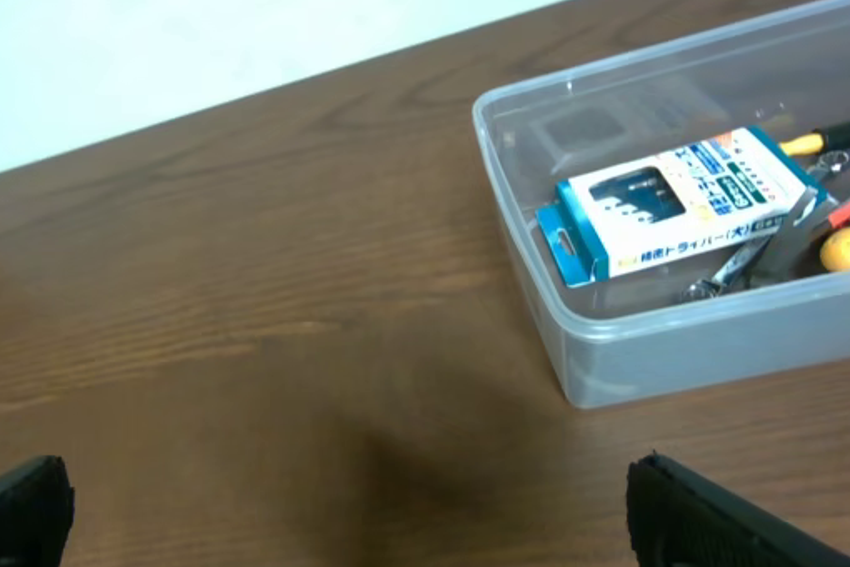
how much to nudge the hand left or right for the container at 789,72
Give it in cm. right: 27.2
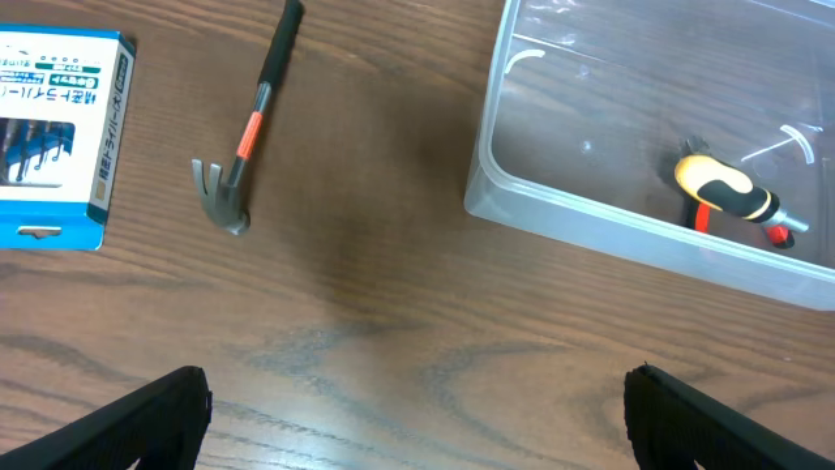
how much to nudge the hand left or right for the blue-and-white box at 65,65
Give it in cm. left: 23.4
